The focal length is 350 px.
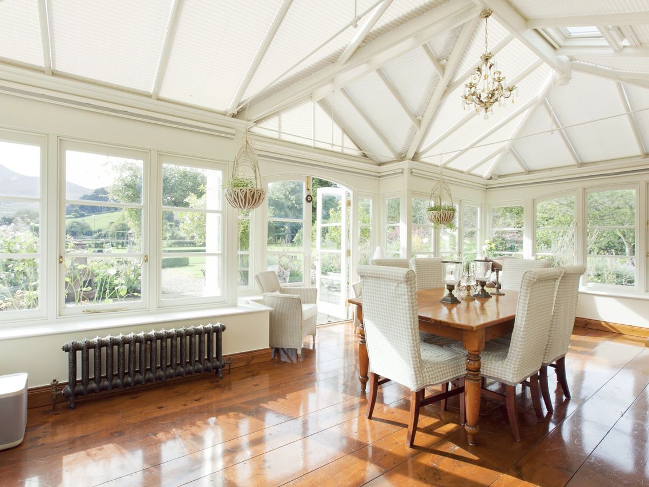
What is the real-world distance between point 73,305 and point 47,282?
0.99 feet

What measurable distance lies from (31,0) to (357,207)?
435 centimetres

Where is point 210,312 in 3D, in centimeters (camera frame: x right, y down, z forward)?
(-117, 70, 355)

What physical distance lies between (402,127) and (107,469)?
488 centimetres

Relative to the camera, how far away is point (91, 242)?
3157 mm

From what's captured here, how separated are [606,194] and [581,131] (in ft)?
4.08

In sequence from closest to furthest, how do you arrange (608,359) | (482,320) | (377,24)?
(482,320), (377,24), (608,359)

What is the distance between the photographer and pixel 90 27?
8.53 feet

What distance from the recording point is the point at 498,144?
596cm

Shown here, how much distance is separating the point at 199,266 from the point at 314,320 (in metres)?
1.56

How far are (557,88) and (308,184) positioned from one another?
349cm

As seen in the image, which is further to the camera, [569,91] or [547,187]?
[547,187]

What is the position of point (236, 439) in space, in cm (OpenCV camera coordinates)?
(-59, 131, 233)

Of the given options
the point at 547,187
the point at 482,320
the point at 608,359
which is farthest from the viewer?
the point at 547,187

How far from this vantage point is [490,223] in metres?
7.30

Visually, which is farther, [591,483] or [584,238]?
[584,238]

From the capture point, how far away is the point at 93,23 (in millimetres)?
2580

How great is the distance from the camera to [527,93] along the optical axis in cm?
469

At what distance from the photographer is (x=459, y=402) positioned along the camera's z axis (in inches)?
106

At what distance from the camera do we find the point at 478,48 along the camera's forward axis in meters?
3.77

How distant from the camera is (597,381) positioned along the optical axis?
136 inches

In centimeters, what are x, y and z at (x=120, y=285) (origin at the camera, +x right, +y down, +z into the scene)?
(-195, 40, 331)

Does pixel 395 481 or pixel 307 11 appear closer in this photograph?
pixel 395 481
